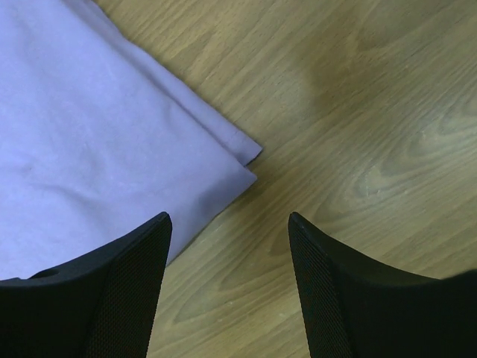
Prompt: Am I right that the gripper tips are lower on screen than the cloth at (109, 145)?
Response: yes

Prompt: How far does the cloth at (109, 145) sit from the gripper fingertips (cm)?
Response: 9.0cm

